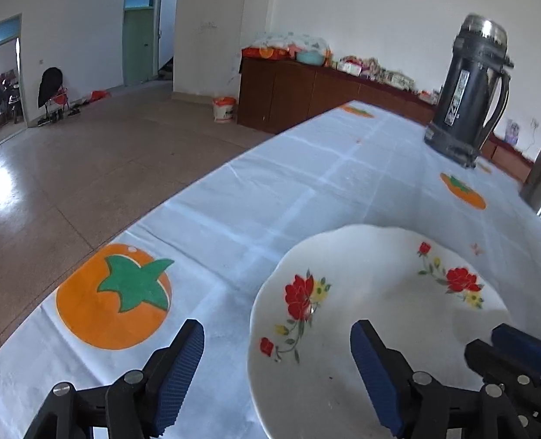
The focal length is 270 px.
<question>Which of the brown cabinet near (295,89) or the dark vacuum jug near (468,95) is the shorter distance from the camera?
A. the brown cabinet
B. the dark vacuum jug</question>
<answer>B</answer>
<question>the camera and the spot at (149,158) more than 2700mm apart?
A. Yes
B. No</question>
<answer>B</answer>
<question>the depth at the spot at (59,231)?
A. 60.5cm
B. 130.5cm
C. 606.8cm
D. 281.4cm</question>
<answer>B</answer>
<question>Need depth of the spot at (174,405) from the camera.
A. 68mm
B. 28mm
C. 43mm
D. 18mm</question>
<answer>A</answer>
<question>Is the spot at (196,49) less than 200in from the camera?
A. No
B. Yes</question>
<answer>B</answer>
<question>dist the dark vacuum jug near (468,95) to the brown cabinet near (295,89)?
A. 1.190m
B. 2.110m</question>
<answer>B</answer>
